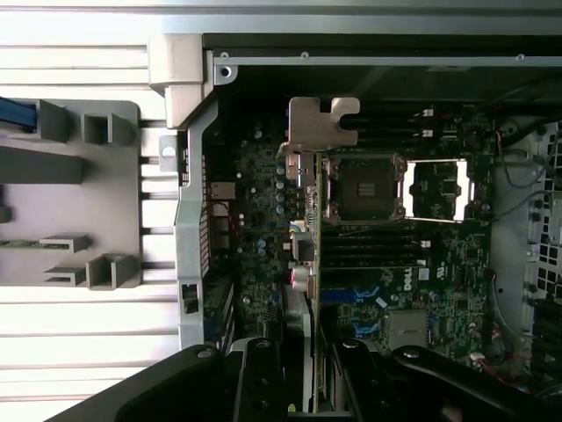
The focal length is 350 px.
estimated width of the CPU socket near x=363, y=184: 7.8 centimetres.
